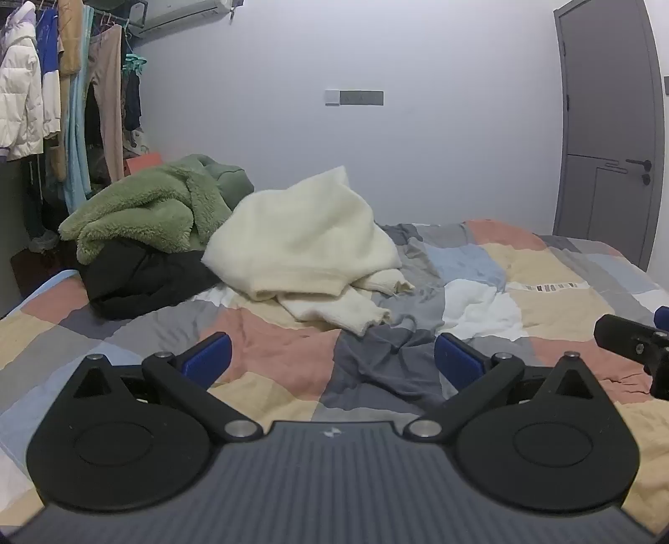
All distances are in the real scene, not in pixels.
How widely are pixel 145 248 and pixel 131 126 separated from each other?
1471mm

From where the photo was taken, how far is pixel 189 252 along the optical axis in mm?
578

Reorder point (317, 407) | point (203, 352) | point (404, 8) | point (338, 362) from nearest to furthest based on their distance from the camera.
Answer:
1. point (203, 352)
2. point (317, 407)
3. point (338, 362)
4. point (404, 8)

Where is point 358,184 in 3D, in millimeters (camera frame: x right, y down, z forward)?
(138, -488, 1858)

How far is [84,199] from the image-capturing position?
114.5cm

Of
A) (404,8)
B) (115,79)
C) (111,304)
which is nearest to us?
(111,304)

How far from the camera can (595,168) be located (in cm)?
121.5

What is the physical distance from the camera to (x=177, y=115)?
1824mm

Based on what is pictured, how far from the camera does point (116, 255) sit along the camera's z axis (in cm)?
49.1

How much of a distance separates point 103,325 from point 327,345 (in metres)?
0.400

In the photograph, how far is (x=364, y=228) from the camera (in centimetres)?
62.1

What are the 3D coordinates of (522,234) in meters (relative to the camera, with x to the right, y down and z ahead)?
(0.579, -0.094, 0.846)

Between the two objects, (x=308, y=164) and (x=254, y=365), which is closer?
(x=254, y=365)

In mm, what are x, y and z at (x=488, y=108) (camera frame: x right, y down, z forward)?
(924, -953, 1562)

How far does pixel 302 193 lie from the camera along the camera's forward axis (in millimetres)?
680

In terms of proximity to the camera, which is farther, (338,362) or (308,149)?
(308,149)

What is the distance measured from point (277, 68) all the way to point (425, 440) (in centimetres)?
208.4

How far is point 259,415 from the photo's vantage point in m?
0.294

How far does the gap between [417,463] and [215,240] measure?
595mm

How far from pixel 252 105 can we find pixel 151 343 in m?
1.793

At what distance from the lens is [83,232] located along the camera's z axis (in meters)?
0.497

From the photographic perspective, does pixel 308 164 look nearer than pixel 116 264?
No

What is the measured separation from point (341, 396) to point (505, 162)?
1861mm
